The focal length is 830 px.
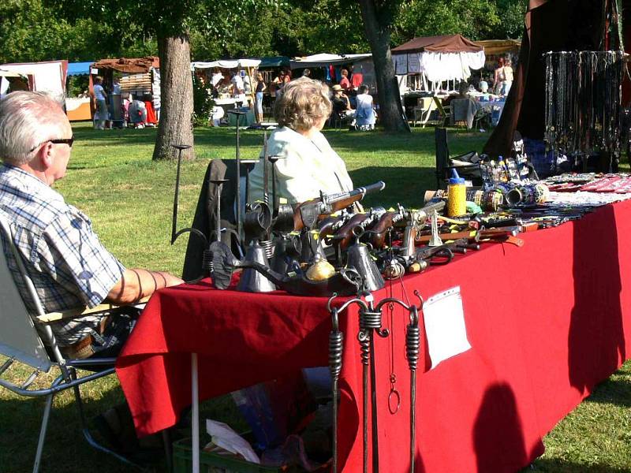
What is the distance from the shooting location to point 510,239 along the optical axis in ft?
10.7

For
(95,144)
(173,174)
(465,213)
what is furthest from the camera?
(95,144)

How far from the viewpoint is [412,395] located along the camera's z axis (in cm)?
230

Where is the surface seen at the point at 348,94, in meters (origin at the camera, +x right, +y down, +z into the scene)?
(1.05, -4.56, 26.64)

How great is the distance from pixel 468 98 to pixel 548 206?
1648cm

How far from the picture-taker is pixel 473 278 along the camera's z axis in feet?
9.67

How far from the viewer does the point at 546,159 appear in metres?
6.75

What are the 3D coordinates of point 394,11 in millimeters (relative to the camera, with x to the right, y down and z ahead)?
(2064, -5863, 21641)

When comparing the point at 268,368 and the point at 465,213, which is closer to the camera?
the point at 268,368

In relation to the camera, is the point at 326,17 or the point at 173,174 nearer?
the point at 173,174

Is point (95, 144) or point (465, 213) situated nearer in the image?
point (465, 213)

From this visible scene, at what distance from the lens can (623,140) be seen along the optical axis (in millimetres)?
5902

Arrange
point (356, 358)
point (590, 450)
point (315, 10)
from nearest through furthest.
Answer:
1. point (356, 358)
2. point (590, 450)
3. point (315, 10)

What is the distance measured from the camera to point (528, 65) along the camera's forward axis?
282 inches

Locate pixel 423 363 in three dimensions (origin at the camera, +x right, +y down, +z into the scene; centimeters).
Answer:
(35, 41, 267)

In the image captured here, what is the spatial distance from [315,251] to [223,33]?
12131 millimetres

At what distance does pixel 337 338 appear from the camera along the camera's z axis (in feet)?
7.41

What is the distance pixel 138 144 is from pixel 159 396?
1780 cm

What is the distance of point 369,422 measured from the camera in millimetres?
2430

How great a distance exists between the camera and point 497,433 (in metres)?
3.02

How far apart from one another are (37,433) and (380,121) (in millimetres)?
19603

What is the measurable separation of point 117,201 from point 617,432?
8.20 meters

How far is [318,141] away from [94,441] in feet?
6.76
